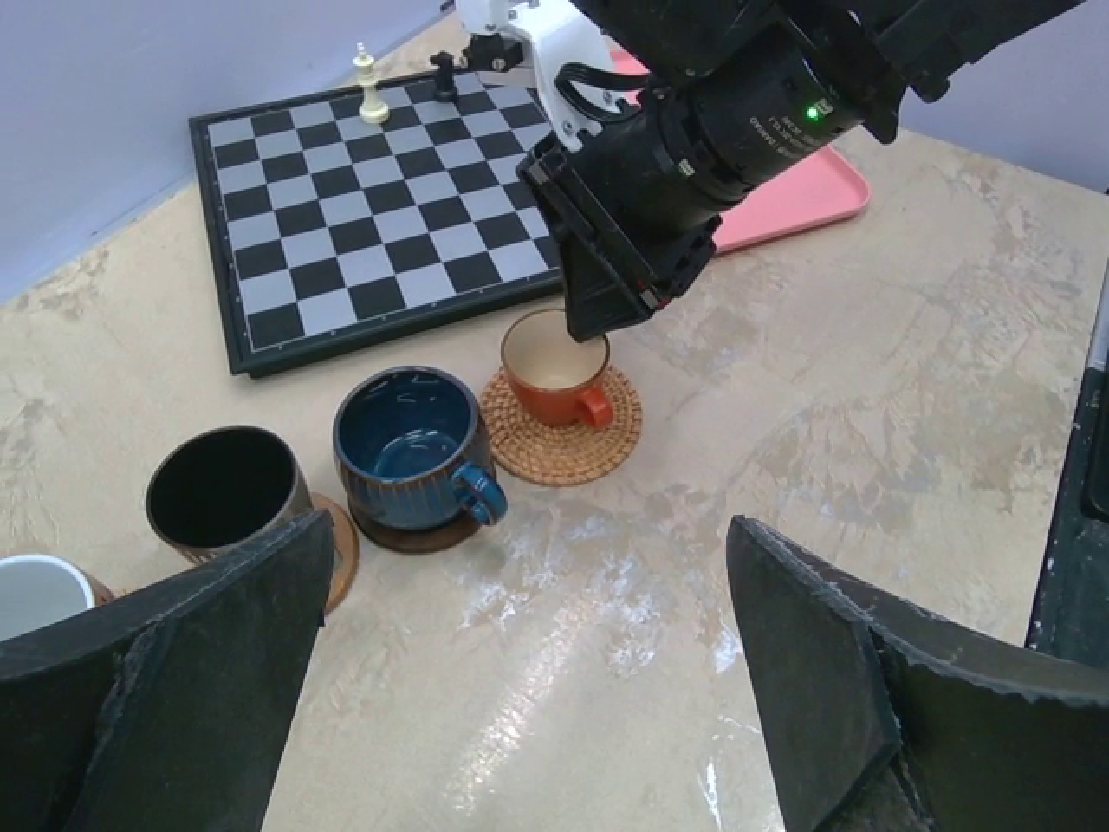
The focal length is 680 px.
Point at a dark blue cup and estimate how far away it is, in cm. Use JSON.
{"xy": [413, 455], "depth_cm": 41.3}
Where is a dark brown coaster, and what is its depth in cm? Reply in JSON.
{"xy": [428, 541], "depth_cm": 38.9}
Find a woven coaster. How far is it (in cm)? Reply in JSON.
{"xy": [576, 455], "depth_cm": 42.6}
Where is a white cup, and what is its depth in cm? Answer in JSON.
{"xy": [44, 590], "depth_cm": 29.2}
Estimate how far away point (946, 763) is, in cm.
6.6
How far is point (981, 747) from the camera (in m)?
0.061
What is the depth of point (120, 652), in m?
0.076
